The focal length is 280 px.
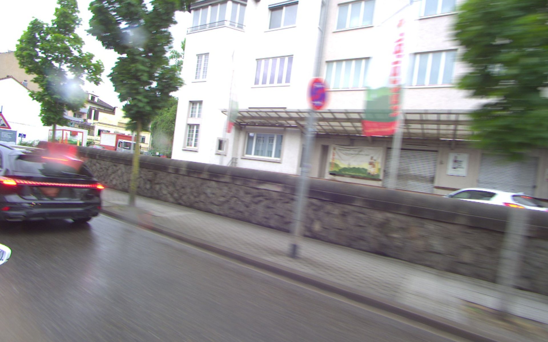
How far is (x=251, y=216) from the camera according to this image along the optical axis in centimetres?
801

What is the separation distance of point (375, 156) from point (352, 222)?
525 inches

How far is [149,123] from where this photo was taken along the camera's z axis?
7.98 metres

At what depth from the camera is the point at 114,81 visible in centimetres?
781

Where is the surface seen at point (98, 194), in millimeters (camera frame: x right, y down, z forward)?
(-3486, 309, 5570)

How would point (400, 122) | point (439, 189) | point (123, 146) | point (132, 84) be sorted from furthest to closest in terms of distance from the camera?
1. point (123, 146)
2. point (439, 189)
3. point (132, 84)
4. point (400, 122)

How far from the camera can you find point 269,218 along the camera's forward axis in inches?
302

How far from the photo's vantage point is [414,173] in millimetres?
17844

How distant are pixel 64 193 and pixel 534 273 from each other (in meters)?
8.28

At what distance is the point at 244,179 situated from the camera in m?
8.19

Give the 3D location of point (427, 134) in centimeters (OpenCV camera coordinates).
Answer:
(895, -247, 1650)

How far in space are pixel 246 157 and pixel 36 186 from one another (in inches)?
693

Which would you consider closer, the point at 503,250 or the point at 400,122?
the point at 503,250

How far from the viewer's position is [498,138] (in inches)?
146

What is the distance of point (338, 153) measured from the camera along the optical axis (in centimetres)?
1994

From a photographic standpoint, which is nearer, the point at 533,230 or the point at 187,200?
the point at 533,230

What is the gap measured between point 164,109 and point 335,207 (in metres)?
5.54

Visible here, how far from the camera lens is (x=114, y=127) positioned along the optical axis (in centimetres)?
6152

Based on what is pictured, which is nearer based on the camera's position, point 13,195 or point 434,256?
point 13,195

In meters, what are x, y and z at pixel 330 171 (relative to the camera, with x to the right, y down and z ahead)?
(4.00, -0.47, 20.22)

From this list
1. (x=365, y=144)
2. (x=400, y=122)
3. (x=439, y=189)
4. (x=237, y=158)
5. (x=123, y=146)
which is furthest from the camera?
(x=123, y=146)

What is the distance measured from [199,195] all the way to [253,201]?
2.25 m

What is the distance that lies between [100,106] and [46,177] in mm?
82866
